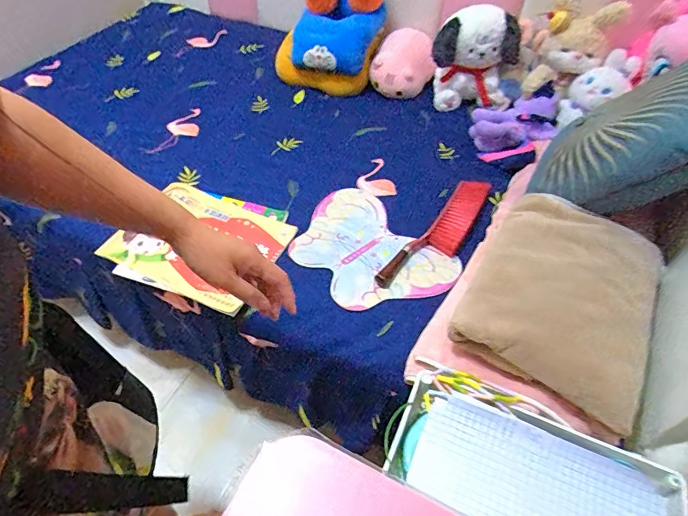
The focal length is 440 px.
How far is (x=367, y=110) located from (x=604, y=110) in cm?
71.2

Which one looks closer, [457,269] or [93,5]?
[457,269]

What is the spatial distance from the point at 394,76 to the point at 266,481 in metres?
1.284

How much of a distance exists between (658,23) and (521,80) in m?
0.385

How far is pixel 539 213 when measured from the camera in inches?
34.04

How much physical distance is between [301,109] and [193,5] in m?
0.953

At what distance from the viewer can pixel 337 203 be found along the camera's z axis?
1098 millimetres

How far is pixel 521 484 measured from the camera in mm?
564

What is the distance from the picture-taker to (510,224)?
2.873 ft

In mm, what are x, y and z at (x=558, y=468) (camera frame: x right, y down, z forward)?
(276, 273, 562)

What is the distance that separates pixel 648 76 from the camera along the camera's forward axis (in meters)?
0.978

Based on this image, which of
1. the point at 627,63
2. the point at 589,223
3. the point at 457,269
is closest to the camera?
the point at 589,223

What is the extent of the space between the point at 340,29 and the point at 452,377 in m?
1.250

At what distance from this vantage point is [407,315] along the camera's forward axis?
86.4 cm

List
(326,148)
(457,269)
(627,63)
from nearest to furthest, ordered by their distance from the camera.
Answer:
(457,269) < (627,63) < (326,148)

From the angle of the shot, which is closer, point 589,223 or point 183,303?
point 589,223

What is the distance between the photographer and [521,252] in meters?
0.797

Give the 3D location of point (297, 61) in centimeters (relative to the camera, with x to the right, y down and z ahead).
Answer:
(-15.8, -66.7, 147.9)

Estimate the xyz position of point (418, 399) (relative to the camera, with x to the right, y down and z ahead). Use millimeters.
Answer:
(108, 205, 629)

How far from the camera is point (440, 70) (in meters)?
1.345

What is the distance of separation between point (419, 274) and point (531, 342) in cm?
28.8

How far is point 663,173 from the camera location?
0.704 metres
